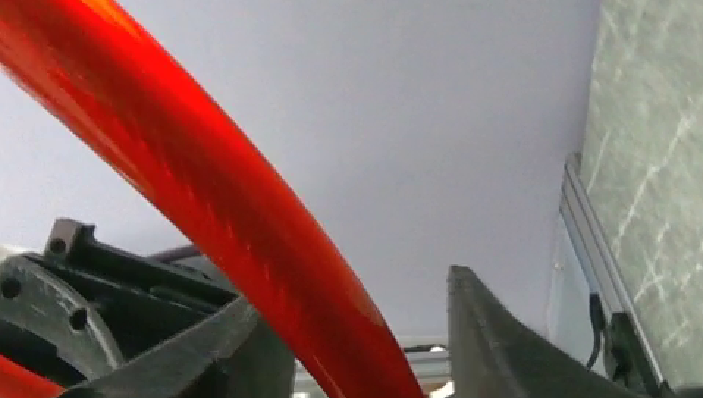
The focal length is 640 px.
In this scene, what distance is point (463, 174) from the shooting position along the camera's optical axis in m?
0.68

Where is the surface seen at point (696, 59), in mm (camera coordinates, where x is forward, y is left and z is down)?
(362, -205, -83)

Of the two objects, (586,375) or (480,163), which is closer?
(586,375)

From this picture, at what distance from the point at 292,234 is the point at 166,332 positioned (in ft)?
0.60

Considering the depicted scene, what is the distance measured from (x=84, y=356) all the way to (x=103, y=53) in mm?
178

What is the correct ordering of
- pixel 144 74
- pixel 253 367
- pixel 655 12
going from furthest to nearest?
pixel 655 12, pixel 253 367, pixel 144 74

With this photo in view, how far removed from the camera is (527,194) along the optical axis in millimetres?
694

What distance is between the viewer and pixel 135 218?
2.502ft

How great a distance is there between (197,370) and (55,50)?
0.04 metres

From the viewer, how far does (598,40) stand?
1.776 ft

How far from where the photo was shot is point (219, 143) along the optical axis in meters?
0.07

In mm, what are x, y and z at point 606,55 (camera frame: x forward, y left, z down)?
(521, -216, -121)

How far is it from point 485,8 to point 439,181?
199 millimetres

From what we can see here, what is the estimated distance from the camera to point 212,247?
0.250ft

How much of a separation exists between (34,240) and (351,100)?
1.448ft

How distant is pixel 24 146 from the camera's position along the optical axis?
70.6cm

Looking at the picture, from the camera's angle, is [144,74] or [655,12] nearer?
[144,74]

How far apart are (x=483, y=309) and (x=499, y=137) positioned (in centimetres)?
56.3

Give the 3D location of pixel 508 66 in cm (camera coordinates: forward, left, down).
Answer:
(59.8, -15.0, -12.6)

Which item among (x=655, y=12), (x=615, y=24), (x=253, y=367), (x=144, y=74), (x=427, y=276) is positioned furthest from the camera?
(x=427, y=276)

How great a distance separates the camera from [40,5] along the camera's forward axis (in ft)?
0.20

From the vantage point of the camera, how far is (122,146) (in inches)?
2.70

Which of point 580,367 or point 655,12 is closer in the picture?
point 580,367
